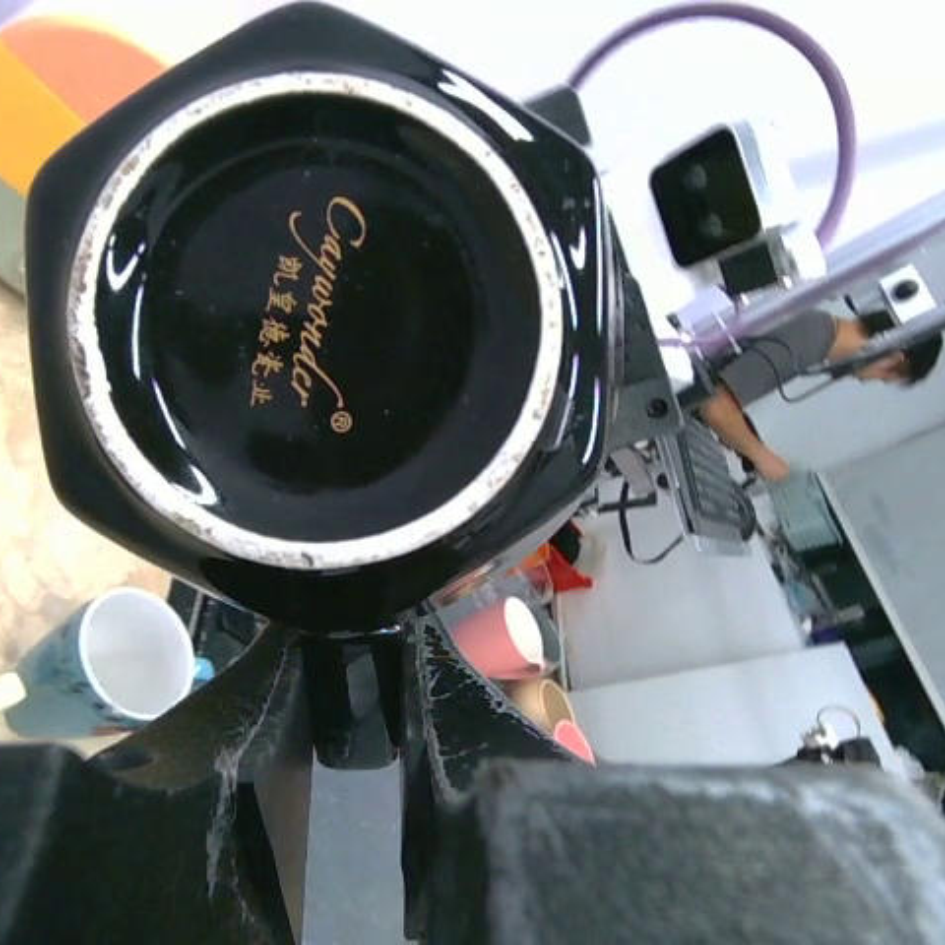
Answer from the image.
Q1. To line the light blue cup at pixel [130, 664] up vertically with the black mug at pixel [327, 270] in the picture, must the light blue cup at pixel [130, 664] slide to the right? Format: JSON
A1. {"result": "yes"}

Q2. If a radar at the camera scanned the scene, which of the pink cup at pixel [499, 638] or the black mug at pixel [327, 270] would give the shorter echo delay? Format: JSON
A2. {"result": "the black mug"}

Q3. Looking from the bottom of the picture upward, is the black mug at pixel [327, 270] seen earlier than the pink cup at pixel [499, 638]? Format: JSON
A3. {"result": "no"}

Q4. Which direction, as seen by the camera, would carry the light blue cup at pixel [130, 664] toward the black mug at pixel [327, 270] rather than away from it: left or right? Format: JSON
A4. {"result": "right"}

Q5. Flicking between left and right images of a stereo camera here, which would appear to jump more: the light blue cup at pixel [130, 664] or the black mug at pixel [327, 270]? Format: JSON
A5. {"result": "the black mug"}

